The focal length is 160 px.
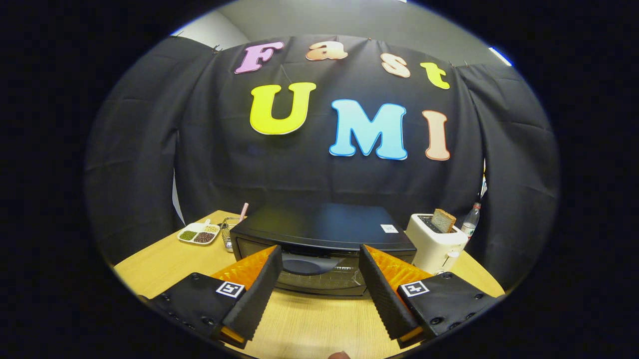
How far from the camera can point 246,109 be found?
0.701 meters

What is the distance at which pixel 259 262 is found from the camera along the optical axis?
0.109 m

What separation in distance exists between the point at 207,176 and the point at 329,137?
70.0cm

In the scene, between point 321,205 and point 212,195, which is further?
point 212,195

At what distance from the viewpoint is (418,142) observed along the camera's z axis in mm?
698

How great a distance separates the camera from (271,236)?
0.771ft

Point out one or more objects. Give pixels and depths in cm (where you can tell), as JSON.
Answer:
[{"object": "black toaster oven", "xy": [322, 234], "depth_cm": 25.7}, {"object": "clear container", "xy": [227, 230]}, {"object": "wooden worktop", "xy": [310, 318]}, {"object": "clear bottle", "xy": [470, 219]}, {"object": "white pop-up toaster", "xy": [435, 242], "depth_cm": 29.4}, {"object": "white divided dish", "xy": [199, 233], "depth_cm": 44.0}]

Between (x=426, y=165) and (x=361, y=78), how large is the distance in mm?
629

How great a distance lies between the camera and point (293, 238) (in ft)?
0.785

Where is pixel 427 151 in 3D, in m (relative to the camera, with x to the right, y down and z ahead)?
(0.531, -0.204, 0.700)

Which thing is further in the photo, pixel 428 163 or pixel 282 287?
pixel 428 163

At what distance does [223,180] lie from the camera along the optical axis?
0.755m

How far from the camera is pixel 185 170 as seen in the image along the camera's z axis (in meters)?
0.729

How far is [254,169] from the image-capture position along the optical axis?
2.442 feet

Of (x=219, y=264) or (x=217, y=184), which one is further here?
(x=217, y=184)

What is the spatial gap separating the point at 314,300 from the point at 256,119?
85.6 cm

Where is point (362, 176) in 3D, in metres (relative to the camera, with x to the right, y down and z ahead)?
(0.175, -0.051, 0.733)

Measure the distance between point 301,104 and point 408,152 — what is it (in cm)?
58.2
